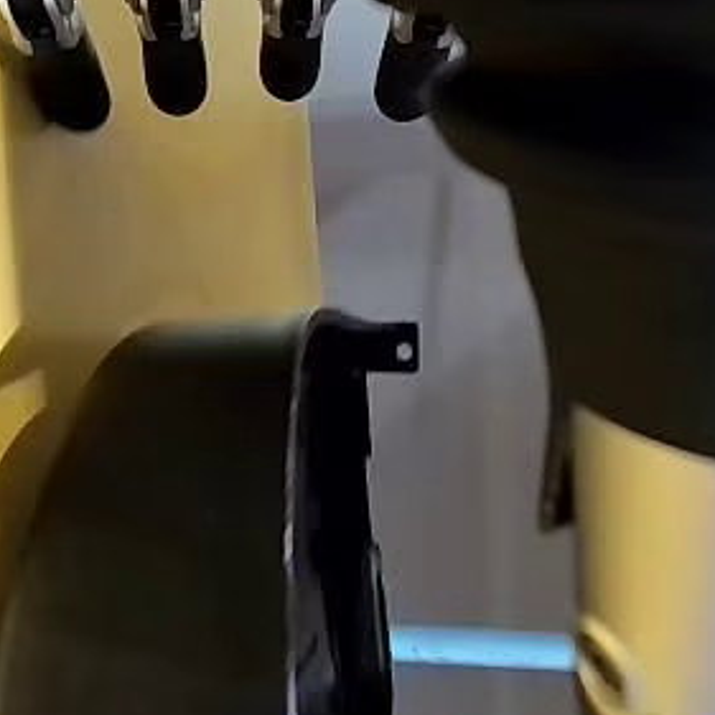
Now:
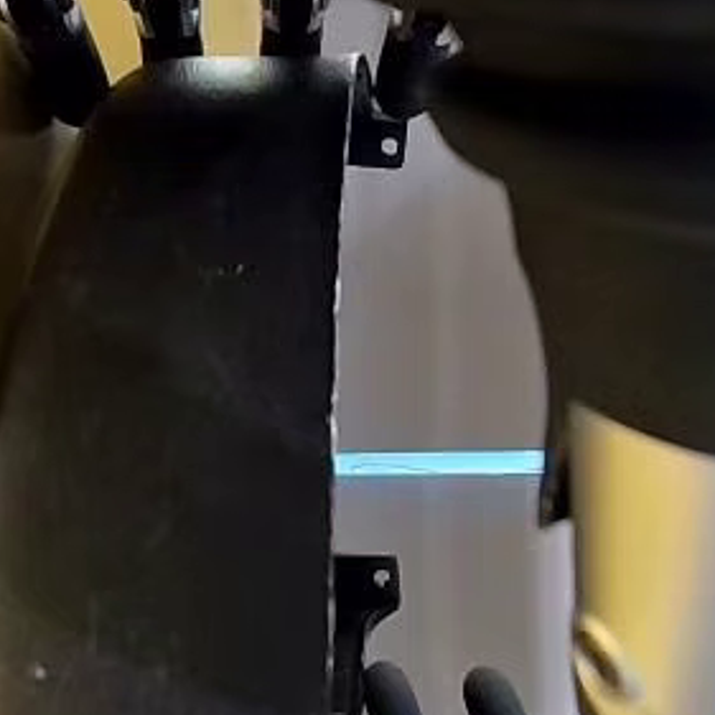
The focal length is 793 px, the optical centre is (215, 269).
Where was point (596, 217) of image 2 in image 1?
on the gripper
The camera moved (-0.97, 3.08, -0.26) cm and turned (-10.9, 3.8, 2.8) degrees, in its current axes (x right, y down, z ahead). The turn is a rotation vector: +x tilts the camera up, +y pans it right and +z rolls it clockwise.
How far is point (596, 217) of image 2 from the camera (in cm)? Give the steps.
Match in image 1: it moves with the camera, so can't triangulate
Estimated depth ~ 5.8 cm
